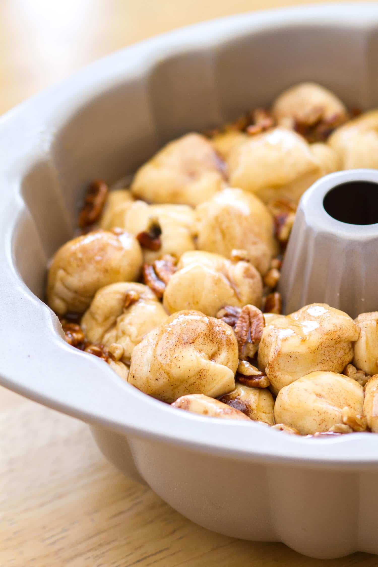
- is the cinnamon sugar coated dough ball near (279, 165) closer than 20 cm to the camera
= no
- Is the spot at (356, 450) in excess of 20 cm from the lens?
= yes
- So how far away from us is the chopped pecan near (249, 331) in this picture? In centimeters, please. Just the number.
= 32.1
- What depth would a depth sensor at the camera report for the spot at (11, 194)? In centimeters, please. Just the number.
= 35.5
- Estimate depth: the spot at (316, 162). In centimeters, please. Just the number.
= 37.1
